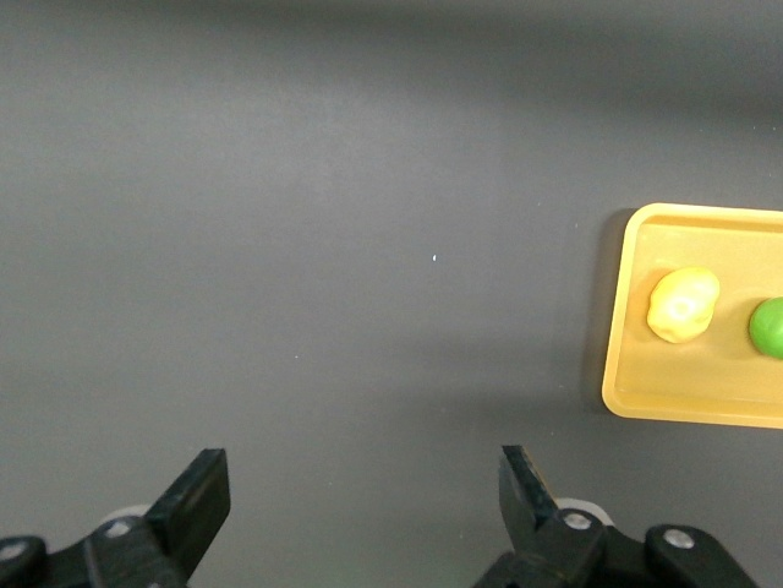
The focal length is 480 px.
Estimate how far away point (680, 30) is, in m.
0.54
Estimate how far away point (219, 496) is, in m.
0.14
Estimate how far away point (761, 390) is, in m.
0.61
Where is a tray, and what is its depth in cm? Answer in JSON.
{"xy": [713, 379], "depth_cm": 60.8}
